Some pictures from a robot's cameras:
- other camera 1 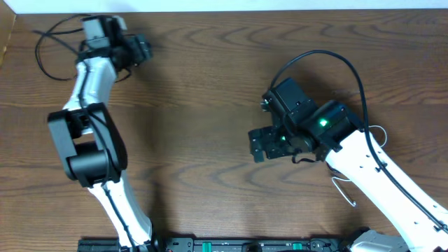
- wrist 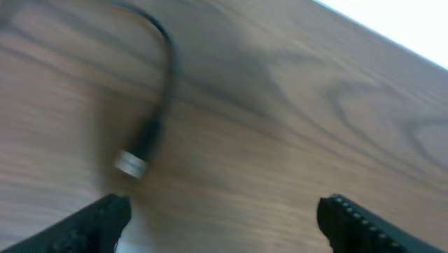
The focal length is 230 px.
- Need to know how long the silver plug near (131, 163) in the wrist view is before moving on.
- 0.8 inches
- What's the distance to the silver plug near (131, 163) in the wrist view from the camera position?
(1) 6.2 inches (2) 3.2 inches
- (1) 6.2 inches
